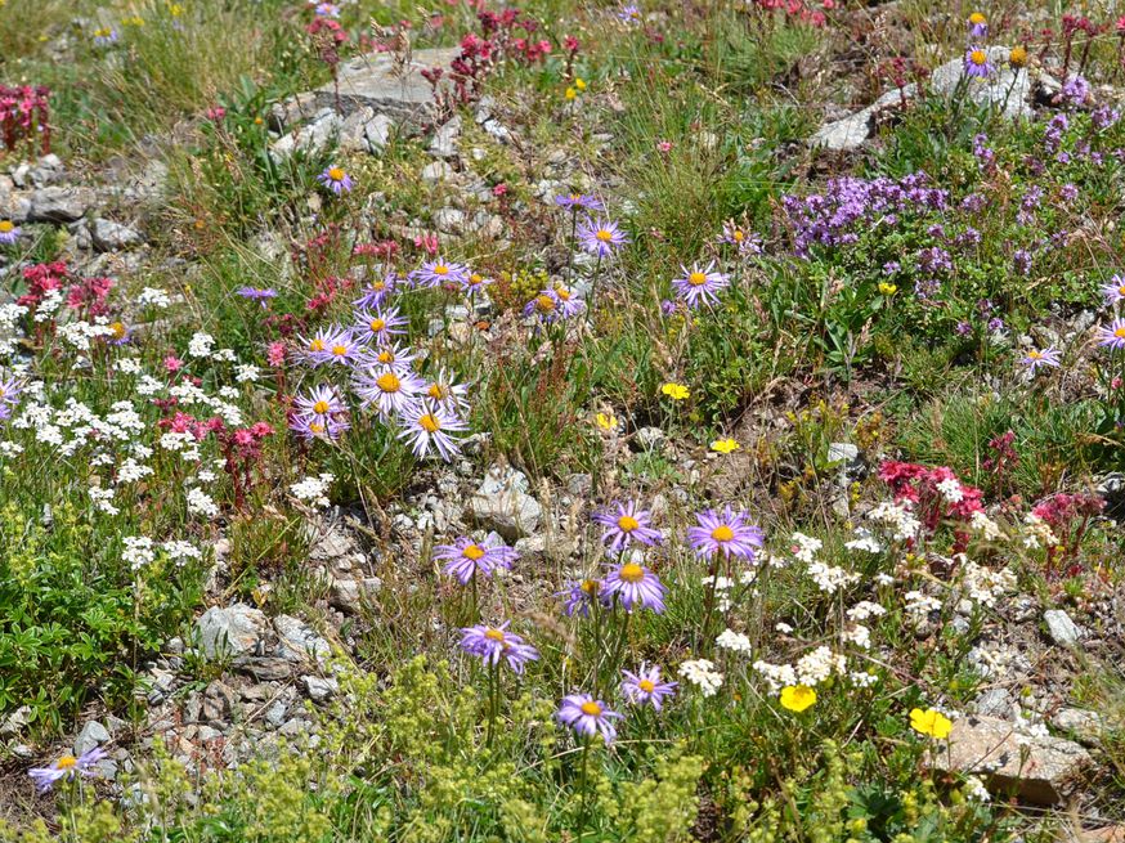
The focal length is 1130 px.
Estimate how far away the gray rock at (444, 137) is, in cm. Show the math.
Opposite edges: (453, 116), (453, 156)
True size ≈ 22.4 cm
Apparent size = 156 − 116 = 40 px
Depth = focal length × true size / apparent size = 1130 × 22.4 / 40 = 632.8 cm
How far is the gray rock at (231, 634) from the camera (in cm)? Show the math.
Opposite edges: (196, 629), (266, 629)
True size ≈ 23.8 cm
Apparent size = 266 − 196 = 70 px
Depth = focal length × true size / apparent size = 1130 × 23.8 / 70 = 384.2 cm
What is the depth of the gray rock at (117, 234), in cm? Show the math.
Opposite edges: (89, 234), (141, 234)
True size ≈ 27.0 cm
Apparent size = 141 − 89 = 52 px
Depth = focal length × true size / apparent size = 1130 × 27.0 / 52 = 586.7 cm
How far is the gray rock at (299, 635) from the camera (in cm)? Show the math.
Opposite edges: (277, 651), (332, 651)
True size ≈ 18.8 cm
Apparent size = 332 − 277 = 55 px
Depth = focal length × true size / apparent size = 1130 × 18.8 / 55 = 386.3 cm
